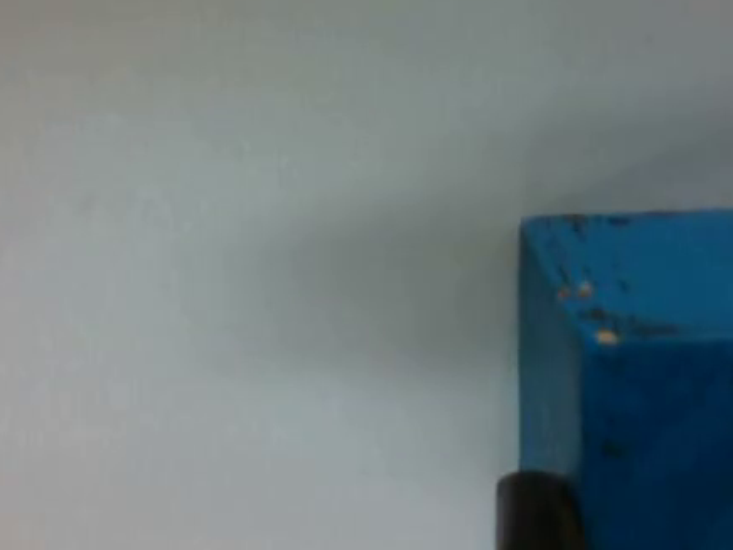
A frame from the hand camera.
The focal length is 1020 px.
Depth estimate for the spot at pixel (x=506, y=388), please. 15.6 cm
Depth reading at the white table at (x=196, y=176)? 14.7 cm
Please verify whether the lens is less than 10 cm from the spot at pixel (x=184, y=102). nope
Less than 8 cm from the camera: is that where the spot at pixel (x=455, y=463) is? nope
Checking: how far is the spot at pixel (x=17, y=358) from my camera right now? 15.5 cm
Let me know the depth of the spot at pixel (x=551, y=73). 14.3 cm
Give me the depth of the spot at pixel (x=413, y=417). 15.8 cm
